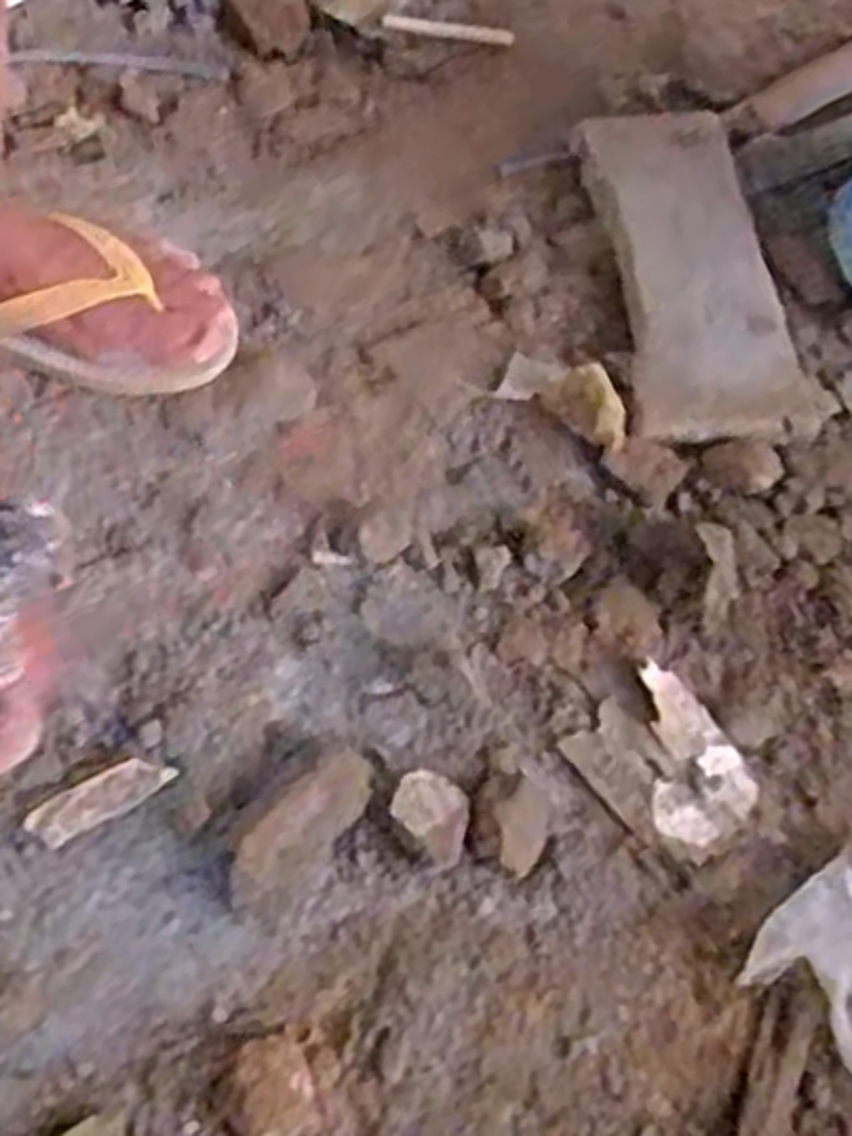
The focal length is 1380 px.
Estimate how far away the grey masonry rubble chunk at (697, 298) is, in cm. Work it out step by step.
Edge pixels: (661, 113), (730, 438)
True size ≈ 20.7 cm
Apparent size = √((730 - 661)² + (438 - 113)²) = 332 px
Depth = focal length × true size / apparent size = 1380 × 20.7 / 332 = 86.0 cm
